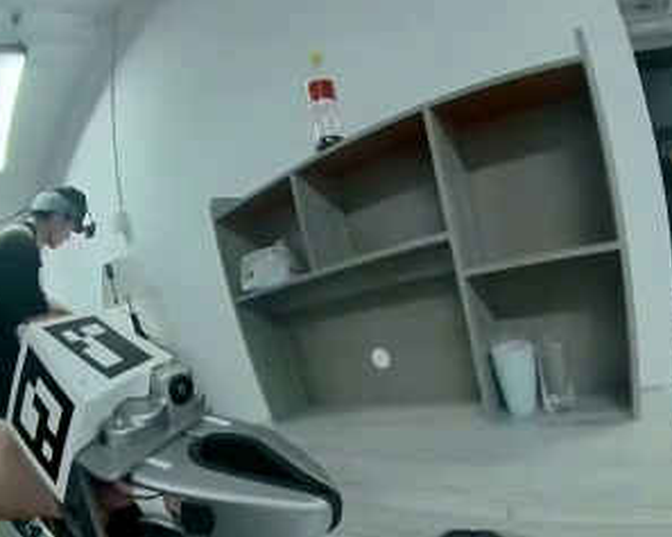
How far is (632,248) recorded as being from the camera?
17.08 inches

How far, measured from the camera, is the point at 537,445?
15.46 inches

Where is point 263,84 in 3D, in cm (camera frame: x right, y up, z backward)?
(-21.4, 48.9, -96.3)

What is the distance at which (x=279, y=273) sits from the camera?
0.886 meters

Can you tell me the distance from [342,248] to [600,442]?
64.7cm

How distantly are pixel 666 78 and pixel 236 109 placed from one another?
3362 millimetres

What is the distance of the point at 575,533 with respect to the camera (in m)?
0.207

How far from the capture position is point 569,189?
50.3 centimetres

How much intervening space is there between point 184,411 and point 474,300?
465mm

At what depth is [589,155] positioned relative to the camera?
47.5 cm

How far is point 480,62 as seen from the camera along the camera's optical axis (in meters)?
0.582

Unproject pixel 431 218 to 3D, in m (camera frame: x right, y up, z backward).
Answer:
(0.181, 0.103, -0.678)

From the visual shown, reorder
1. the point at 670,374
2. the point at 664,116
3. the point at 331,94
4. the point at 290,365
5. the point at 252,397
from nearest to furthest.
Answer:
the point at 670,374
the point at 331,94
the point at 290,365
the point at 252,397
the point at 664,116

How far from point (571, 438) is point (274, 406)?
76.9cm

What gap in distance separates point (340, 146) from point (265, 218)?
0.372m

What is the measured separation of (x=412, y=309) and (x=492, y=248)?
0.732 feet

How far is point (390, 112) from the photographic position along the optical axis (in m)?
0.707

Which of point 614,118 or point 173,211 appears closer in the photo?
point 614,118

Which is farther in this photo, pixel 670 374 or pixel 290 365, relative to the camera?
pixel 290 365

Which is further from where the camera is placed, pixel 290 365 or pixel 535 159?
pixel 290 365

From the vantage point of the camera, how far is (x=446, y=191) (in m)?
0.541

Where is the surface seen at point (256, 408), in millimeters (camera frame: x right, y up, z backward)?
(-286, -451, -1139)

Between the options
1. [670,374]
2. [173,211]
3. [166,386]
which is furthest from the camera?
[173,211]
